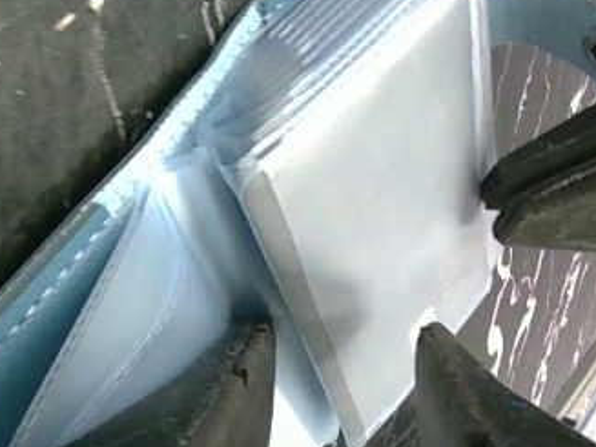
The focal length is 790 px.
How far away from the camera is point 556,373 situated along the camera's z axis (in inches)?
18.00

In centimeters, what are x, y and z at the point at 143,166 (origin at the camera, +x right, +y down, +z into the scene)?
(-2.1, -0.8, 11.2)

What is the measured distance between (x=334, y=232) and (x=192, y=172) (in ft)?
0.095

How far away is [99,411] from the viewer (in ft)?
0.360

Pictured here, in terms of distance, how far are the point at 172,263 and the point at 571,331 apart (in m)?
0.400

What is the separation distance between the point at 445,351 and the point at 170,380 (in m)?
0.042

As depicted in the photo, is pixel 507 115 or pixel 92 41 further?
pixel 507 115

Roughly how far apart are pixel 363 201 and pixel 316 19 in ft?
0.104

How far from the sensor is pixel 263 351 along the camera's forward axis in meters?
0.126

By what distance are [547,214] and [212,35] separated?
7.7cm

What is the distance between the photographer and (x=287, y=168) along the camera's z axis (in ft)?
0.387

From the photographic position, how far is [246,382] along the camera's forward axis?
0.113 m

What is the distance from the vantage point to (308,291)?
0.443 feet

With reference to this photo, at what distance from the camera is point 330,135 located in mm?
122

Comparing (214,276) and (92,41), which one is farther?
(214,276)

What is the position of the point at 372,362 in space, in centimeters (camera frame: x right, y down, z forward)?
(1.6, 2.8, 16.0)

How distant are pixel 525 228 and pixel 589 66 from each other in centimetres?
4.5

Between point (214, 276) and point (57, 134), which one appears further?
point (214, 276)

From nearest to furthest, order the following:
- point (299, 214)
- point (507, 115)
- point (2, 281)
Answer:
point (2, 281)
point (299, 214)
point (507, 115)

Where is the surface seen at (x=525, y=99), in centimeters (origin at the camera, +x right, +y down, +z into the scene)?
(7.8, -4.2, 26.3)

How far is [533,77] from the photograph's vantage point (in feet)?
0.859

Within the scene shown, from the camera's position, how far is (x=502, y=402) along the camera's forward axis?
9.9 centimetres

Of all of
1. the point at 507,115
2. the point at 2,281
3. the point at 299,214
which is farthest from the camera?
the point at 507,115
